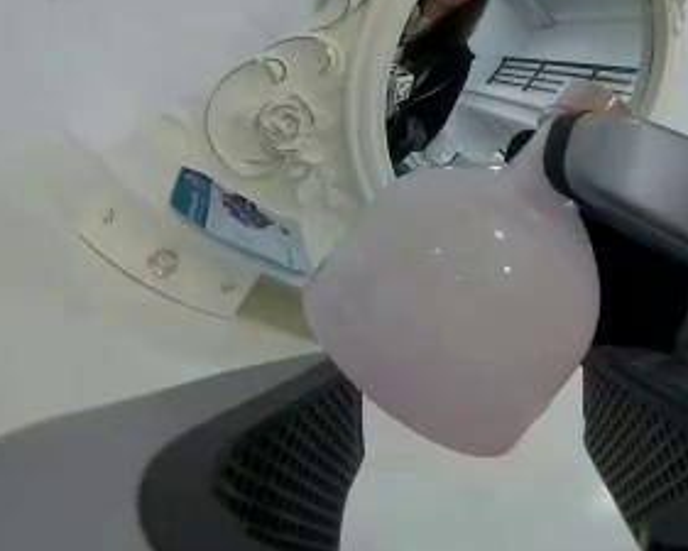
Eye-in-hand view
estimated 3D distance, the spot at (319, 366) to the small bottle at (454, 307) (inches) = 1.5
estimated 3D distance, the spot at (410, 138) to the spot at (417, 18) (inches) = 6.3
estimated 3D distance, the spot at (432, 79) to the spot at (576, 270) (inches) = 17.6
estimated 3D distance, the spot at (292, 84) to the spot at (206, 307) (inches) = 10.0
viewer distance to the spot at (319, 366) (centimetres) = 9.6
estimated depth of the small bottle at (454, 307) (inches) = 3.0
